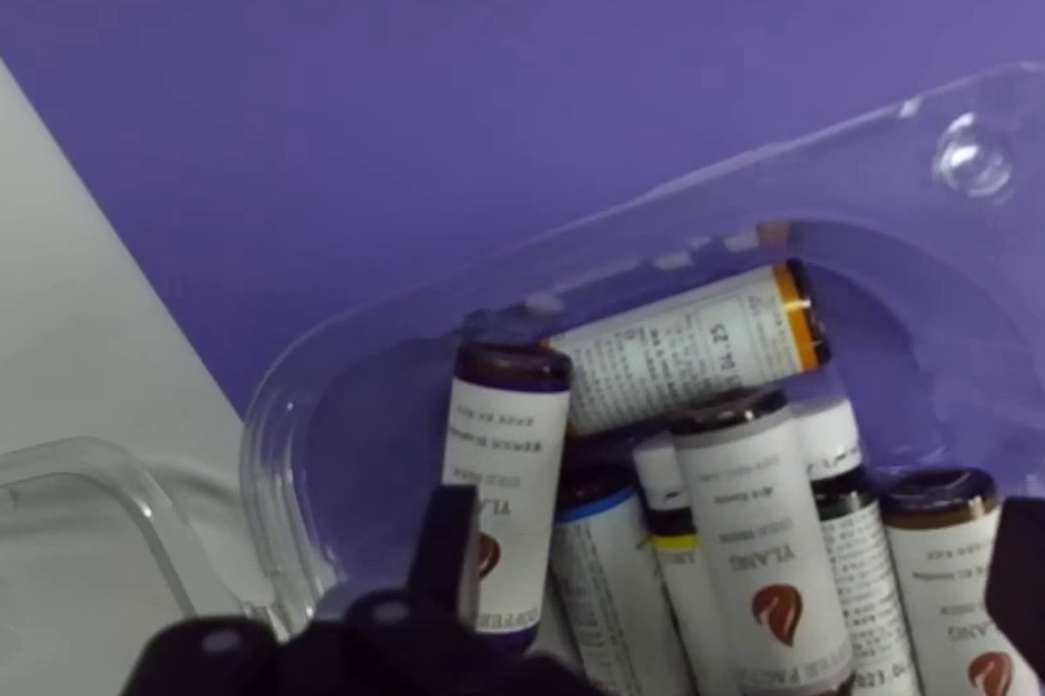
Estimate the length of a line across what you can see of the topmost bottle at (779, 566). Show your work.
Actual size ≈ 2.3 cm
Edge pixels: (711, 583), (828, 555)
Size in the image = sqrt((828 - 711)^2 + (583 - 555)^2) = 120 px
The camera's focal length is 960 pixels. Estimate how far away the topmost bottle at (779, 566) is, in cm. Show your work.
Depth = focal length * actual size / size in the image = 960 * 2.3 / 120 = 18.4 cm
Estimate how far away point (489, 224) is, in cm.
22.5
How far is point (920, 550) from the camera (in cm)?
20.1
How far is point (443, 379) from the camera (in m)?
0.23
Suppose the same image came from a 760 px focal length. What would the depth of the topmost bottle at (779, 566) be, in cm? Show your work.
Depth = focal length * actual size / size in the image = 760 * 2.3 / 120 = 14.6 cm
